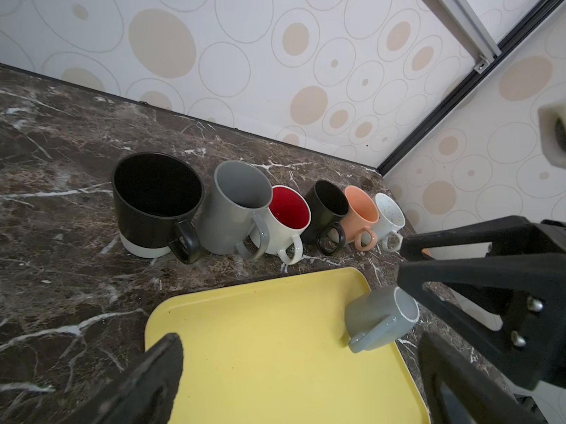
> If the gripper moved right, as seen from its wrist camera, would that carry it toward the grey mug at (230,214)?
No
> Along the image's horizontal, which way should someone push the handle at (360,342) to move it toward the grey mug, left or right?
Left
> If you scatter-plot the objects' pixel coordinates on matplotlib's default y-up axes without inverting them, which of the grey mug or the handle is plotted lower?
The grey mug
> In a top-to-bottom list of what's in the photo, would the grey mug be placed ahead of the handle?
Yes
